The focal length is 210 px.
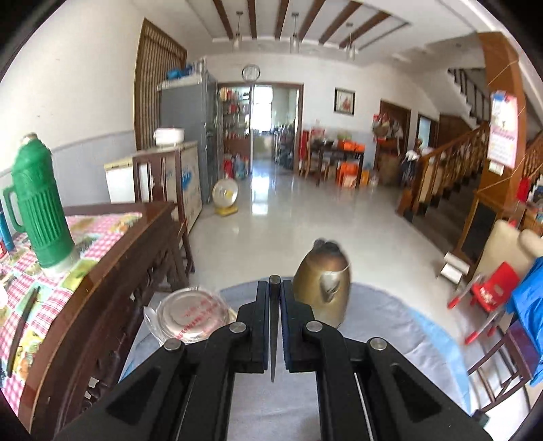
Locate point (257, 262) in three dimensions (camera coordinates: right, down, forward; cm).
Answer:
(-11.2, 23.2, 168.1)

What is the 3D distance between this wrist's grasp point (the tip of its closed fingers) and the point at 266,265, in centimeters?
153.2

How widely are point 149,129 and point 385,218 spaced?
3.207 metres

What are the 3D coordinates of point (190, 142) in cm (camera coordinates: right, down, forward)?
(-83.6, -94.2, 191.3)

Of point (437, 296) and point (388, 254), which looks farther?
point (388, 254)

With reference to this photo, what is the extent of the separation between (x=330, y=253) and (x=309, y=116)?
13.382 ft

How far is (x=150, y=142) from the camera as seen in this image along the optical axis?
76.99 inches

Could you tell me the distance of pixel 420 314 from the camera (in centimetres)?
49.1

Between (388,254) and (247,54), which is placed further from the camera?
(247,54)

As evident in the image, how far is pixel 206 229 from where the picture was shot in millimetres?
2112

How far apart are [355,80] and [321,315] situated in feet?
15.291

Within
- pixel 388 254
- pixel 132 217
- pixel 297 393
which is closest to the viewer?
pixel 297 393

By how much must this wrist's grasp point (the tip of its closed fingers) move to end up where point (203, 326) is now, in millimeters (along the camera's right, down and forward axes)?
(-115, 125, 190)

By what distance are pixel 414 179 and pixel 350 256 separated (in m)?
1.730

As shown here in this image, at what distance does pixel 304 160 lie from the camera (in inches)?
156.62

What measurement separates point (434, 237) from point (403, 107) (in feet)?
11.317

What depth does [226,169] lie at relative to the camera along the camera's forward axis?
367.5cm

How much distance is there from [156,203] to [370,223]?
7.832 feet

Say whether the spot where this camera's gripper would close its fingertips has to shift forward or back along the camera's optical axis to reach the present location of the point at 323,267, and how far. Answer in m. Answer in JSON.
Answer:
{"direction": "forward", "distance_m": 0.283}

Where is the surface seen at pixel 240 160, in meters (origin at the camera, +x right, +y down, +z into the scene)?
(-0.583, -1.386, 3.759)

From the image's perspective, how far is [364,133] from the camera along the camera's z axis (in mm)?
3807

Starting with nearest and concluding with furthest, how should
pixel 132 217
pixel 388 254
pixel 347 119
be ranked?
pixel 132 217
pixel 388 254
pixel 347 119

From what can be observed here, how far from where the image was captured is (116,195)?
121.9cm

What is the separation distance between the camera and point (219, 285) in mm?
1418

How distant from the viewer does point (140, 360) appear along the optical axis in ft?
1.157

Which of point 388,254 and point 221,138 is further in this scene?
point 221,138

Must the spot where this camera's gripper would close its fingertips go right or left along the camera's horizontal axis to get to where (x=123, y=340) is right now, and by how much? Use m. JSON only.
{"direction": "left", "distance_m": 0.353}
